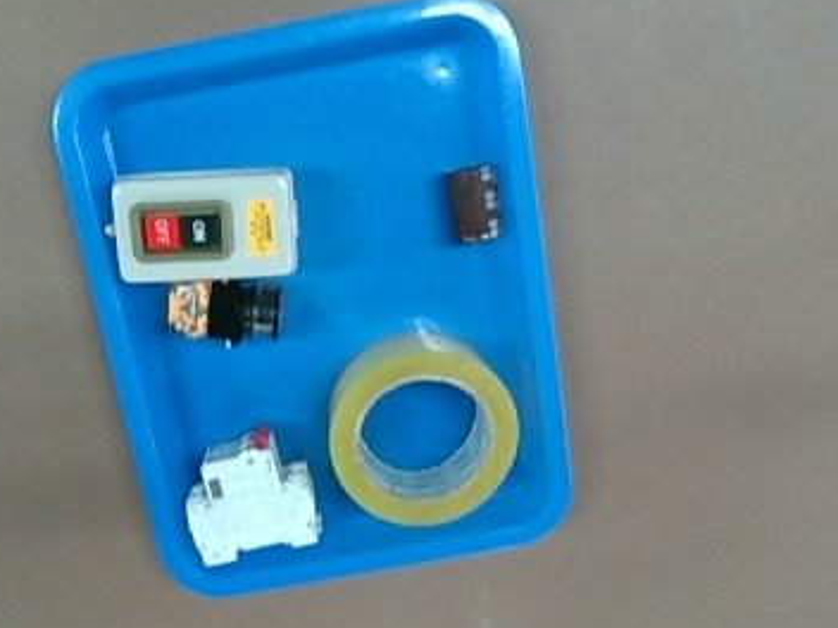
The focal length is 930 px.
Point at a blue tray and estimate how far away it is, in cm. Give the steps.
Location: (313, 65)
Edge pixels: (275, 30), (373, 568)
Span in the image = √((373 - 275)² + (568 - 30)²) = 547 px
Actual span ≈ 32.9 cm
Depth = focal length · actual span / span in the image = 930 · 32.9 / 547 = 55.9 cm
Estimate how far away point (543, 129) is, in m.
0.543
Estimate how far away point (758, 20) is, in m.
0.526
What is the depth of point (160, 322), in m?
0.570
